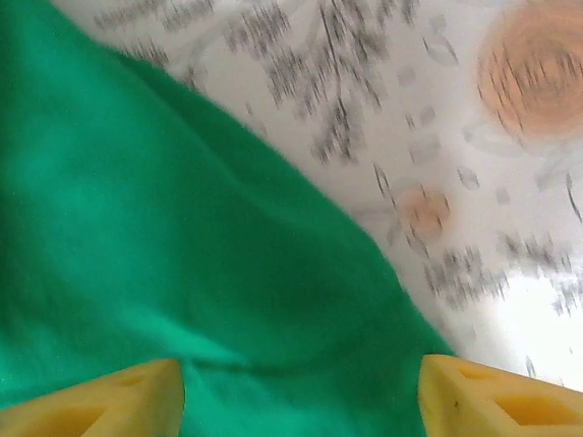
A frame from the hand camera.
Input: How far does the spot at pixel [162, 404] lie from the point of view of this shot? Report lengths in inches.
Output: 3.2 inches
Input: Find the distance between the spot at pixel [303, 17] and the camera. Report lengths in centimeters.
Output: 11.4 centimeters
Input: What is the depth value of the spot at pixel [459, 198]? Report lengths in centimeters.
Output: 11.4 centimeters
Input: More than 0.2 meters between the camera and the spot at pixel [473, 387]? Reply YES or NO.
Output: NO
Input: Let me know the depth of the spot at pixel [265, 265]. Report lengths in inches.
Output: 4.4 inches
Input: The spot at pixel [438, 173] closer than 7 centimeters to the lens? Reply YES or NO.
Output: NO
